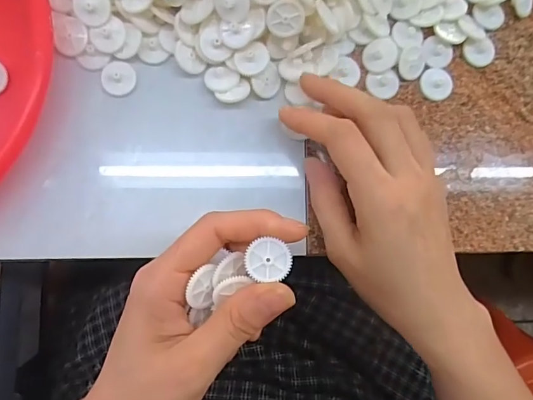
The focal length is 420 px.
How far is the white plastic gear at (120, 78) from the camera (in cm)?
25.9
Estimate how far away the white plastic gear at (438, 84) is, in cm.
28.3
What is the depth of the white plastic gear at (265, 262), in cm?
19.8
